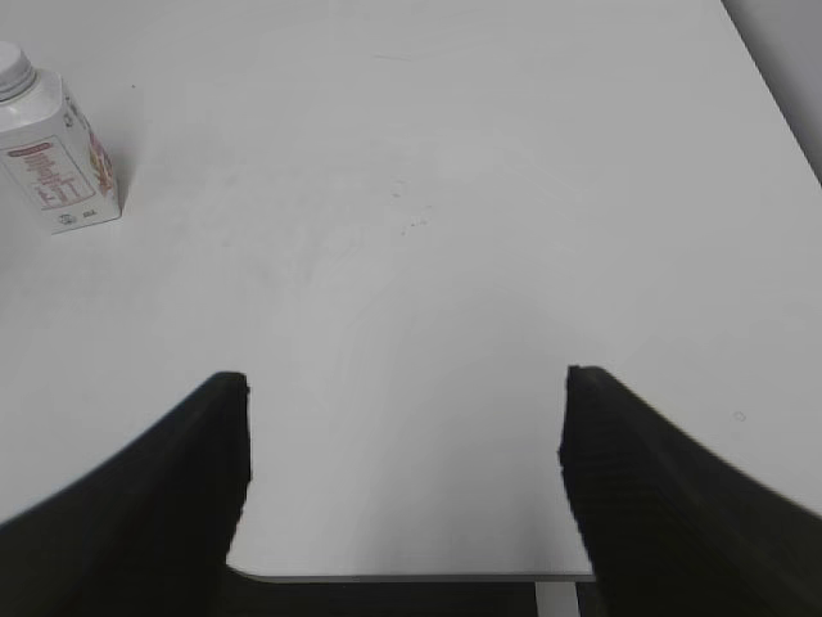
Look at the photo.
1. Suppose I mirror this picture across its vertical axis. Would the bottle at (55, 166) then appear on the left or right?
Right.
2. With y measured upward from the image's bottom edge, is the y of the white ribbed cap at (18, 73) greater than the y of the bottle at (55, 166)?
Yes.
